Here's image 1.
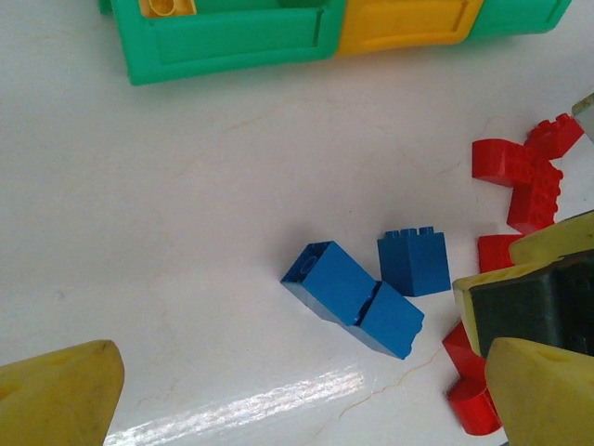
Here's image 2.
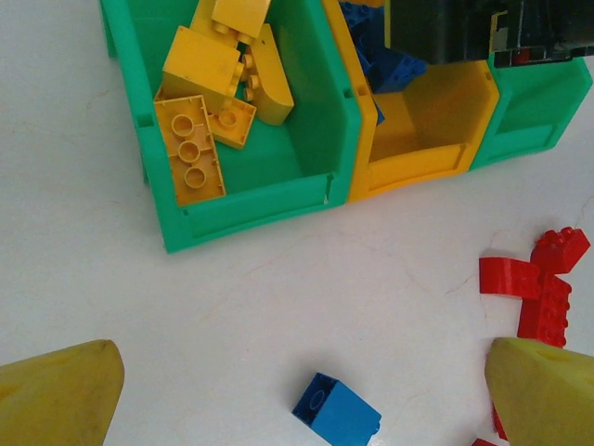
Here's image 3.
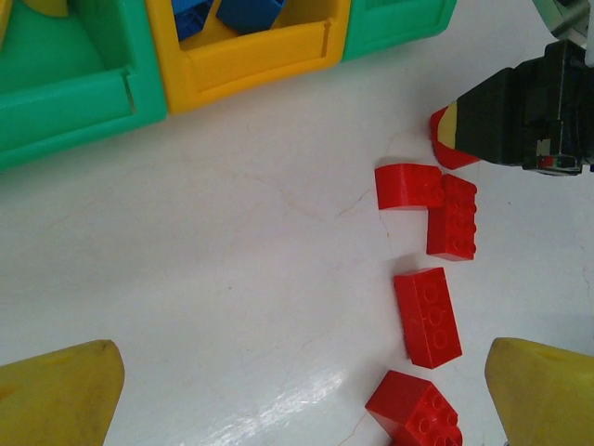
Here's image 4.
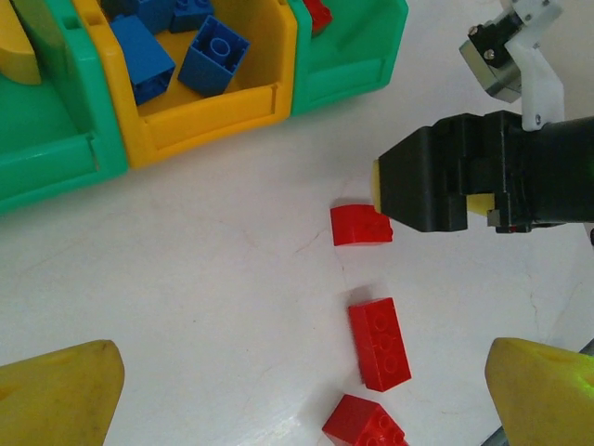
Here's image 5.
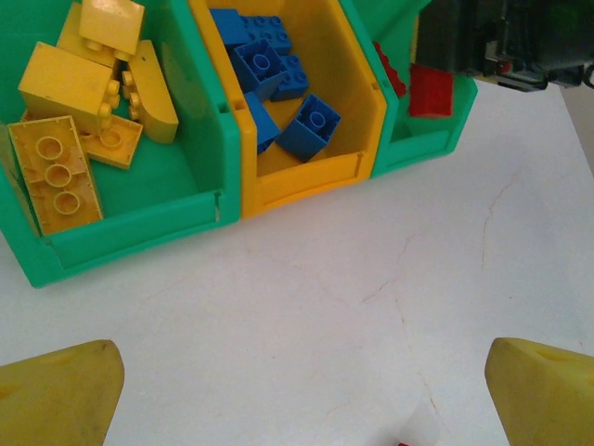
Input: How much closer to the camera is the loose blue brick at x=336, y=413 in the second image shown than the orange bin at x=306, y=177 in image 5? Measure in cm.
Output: 4.5 centimeters.
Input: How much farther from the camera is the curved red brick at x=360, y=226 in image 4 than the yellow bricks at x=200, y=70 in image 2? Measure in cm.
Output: 7.9 centimeters.
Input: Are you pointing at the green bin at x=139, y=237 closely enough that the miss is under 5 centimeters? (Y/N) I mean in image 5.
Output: N.
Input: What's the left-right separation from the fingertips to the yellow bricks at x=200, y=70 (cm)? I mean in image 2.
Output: Left: 6.0 centimeters.
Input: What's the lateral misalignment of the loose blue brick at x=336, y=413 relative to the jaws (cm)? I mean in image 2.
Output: Right: 2.1 centimeters.
